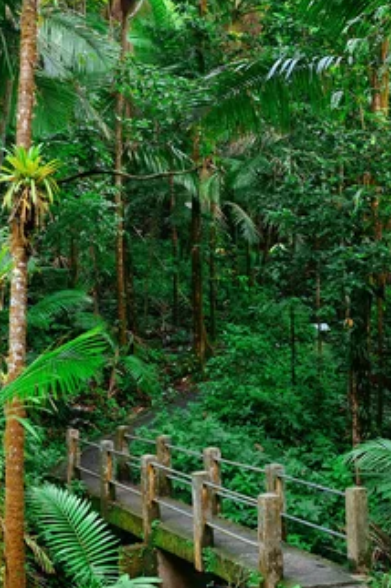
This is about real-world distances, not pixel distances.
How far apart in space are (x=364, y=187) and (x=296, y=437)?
4678 millimetres

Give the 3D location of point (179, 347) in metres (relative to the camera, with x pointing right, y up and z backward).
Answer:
(-0.38, -1.34, -22.30)

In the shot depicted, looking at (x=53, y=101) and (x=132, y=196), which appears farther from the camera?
(x=132, y=196)

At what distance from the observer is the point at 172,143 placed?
16.2 meters

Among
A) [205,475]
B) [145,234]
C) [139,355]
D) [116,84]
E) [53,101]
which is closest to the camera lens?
[205,475]

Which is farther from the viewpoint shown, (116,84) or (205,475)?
(116,84)

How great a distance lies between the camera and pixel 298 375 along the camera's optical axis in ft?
55.6

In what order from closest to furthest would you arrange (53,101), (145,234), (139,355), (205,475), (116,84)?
1. (205,475)
2. (53,101)
3. (116,84)
4. (139,355)
5. (145,234)

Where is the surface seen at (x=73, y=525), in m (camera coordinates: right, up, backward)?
(-1.19, -2.26, -8.78)

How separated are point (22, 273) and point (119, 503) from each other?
5.16 metres

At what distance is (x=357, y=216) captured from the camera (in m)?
13.3

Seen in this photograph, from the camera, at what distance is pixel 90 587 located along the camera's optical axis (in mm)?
8458

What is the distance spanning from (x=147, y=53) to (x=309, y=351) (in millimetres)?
7095

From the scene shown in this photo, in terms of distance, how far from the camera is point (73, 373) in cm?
526

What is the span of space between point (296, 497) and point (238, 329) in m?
6.88

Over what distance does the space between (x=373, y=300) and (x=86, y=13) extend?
305 inches

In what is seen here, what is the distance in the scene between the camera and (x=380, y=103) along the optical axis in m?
14.5

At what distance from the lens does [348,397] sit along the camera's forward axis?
14759 millimetres

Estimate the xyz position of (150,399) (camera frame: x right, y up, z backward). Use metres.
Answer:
(-0.90, -2.11, -18.05)

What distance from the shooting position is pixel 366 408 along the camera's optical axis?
46.8 ft

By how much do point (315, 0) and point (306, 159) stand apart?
3929 mm

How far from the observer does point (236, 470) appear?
13.1m

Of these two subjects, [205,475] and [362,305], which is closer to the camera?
[205,475]
